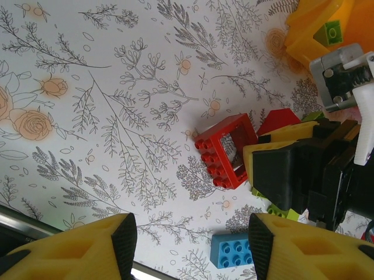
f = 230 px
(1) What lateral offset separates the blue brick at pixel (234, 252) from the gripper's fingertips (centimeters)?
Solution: right: 5.0 cm
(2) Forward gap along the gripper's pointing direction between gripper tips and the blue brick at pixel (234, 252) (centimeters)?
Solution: 11.2 cm
